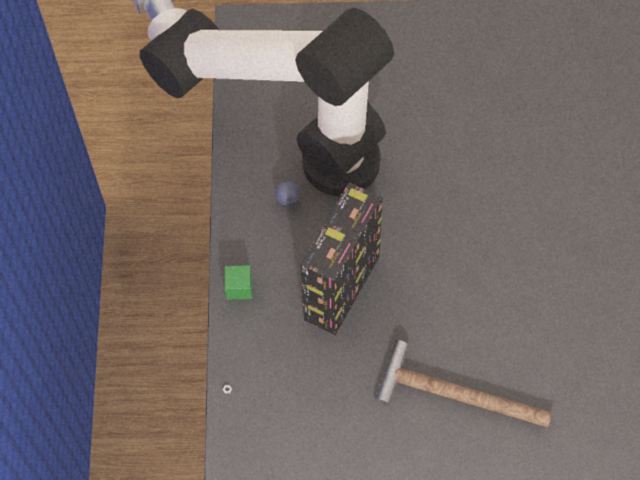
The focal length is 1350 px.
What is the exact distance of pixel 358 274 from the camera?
224.7 cm

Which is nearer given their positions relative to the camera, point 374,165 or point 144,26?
point 374,165

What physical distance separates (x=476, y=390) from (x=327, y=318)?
0.273 meters

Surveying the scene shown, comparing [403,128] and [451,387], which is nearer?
[451,387]

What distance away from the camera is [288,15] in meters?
2.592

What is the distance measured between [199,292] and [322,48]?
1282 mm

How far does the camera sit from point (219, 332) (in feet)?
7.533

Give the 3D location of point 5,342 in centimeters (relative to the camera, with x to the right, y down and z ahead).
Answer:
(-53.6, 17.5, 229.2)

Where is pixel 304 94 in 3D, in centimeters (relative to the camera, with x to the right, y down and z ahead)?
(-2.9, -27.1, 251.0)

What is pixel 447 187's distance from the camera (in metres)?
2.416

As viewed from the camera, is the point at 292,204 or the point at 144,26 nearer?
the point at 292,204

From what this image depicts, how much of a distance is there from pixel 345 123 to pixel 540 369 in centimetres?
52.6

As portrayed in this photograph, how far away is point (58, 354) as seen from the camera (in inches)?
107.62

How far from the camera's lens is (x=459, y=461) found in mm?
2187

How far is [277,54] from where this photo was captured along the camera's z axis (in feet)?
7.086

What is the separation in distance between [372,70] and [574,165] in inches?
20.22

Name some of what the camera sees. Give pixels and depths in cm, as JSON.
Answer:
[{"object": "block", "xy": [238, 282], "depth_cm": 229.0}, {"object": "box", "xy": [341, 258], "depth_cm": 211.1}]

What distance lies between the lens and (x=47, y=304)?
8.655 feet
